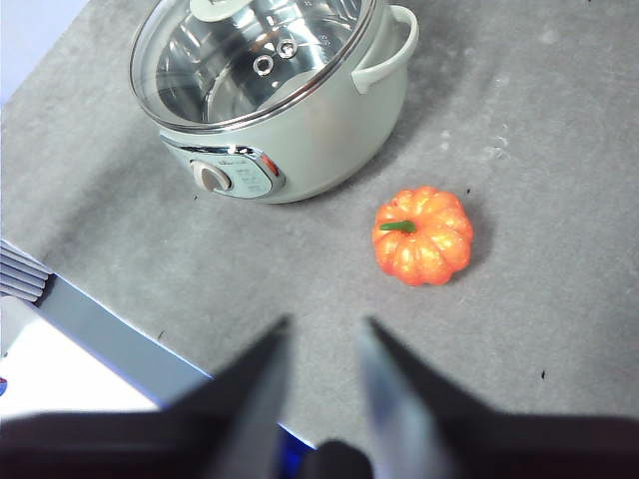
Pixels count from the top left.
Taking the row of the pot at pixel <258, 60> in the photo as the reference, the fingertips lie below it.
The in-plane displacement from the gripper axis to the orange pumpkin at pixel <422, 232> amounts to 8 centimetres right and 5 centimetres down.
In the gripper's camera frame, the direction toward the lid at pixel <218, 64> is up.
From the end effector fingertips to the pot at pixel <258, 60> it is 45 centimetres.
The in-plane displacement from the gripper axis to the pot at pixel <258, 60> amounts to 8 centimetres left and 8 centimetres up.
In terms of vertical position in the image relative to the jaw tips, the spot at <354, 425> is further down.
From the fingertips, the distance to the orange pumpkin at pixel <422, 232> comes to 23 centimetres.
